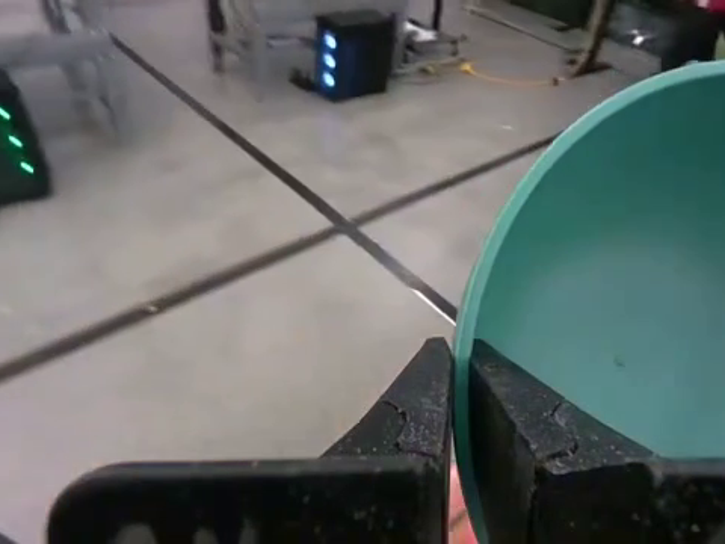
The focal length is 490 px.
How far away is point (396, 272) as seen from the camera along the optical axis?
2.059 metres

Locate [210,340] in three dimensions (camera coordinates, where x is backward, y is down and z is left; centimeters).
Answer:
(-171.9, 23.4, 51.0)

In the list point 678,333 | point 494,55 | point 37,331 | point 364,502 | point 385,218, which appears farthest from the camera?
point 494,55

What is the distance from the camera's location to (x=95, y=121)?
285.9cm

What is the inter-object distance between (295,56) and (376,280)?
237.3 centimetres

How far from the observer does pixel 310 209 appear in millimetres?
2364

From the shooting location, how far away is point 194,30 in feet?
13.514

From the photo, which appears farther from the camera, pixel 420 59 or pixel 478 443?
pixel 420 59

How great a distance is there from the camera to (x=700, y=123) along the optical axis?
119 millimetres

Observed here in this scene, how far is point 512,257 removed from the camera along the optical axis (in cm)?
12.6

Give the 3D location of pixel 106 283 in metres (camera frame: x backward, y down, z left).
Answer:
(-1.900, 0.042, 0.938)

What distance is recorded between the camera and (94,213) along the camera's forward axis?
2.212 metres

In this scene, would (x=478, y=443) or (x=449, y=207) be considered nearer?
(x=478, y=443)

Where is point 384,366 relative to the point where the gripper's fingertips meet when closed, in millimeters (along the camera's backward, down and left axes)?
(-1563, 302, -57)

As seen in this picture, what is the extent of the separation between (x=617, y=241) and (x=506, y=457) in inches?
3.64

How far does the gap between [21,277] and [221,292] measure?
71.0 centimetres

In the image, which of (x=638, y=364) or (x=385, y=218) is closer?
(x=638, y=364)

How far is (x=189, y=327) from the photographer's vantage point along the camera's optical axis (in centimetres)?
175.5

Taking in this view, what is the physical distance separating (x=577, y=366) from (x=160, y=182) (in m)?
2.555

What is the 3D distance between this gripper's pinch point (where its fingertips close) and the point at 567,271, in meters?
0.050

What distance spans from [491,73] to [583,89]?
82.2cm

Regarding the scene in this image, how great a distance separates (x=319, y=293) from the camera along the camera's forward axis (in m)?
1.929

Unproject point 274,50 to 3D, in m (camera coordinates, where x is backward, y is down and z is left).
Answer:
(-3.593, -1.589, 0.624)

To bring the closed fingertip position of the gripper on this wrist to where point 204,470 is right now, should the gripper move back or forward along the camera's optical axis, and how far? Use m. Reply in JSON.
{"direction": "back", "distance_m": 0.072}

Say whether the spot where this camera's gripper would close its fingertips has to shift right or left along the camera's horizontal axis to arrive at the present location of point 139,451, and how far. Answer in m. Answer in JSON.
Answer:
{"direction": "left", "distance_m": 0.632}

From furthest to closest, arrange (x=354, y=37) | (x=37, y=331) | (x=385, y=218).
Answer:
(x=354, y=37)
(x=385, y=218)
(x=37, y=331)

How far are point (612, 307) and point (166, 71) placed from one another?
3865 millimetres
